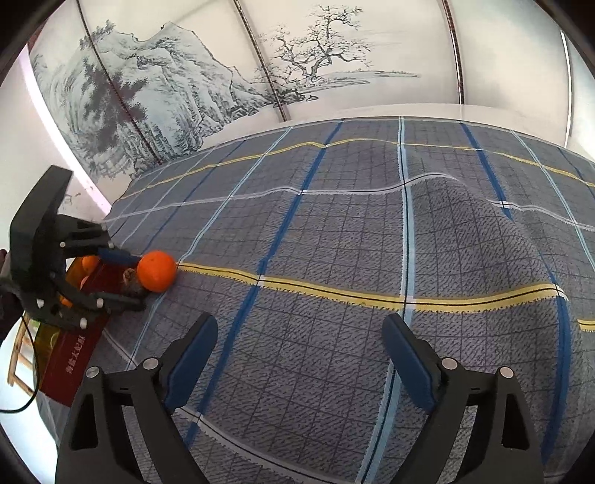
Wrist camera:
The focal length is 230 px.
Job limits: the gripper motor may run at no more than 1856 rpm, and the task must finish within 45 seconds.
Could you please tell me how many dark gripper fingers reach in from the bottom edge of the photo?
Two fingers.
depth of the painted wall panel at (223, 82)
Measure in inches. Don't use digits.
Nineteen inches.
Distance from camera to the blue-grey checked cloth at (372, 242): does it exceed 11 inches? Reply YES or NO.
NO.
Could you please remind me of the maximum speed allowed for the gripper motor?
The gripper motor may run at no more than 1856 rpm.
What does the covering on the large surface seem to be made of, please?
Woven fabric.
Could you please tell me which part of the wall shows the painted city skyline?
It's mountains and a tree, not a skyline.
